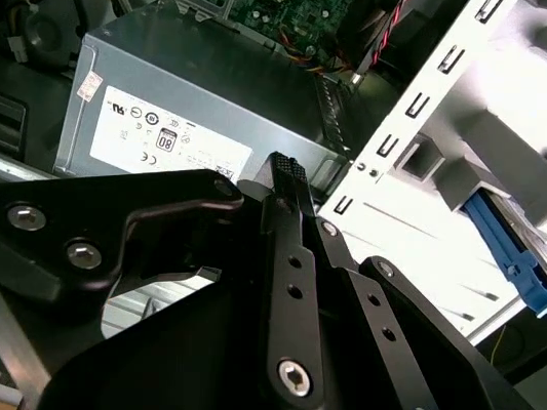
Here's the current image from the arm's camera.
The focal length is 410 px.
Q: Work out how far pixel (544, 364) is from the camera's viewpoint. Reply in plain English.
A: Around 1.766 m.
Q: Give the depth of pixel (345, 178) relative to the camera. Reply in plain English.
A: I'd estimate 0.201 m.
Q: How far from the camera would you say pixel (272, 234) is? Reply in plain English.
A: Estimated at 0.103 m.
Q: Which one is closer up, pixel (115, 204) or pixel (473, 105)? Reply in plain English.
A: Pixel (115, 204) is closer to the camera.
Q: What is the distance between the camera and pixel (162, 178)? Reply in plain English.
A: It's 0.105 m away.
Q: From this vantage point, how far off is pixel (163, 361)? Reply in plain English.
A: Maybe 0.065 m.
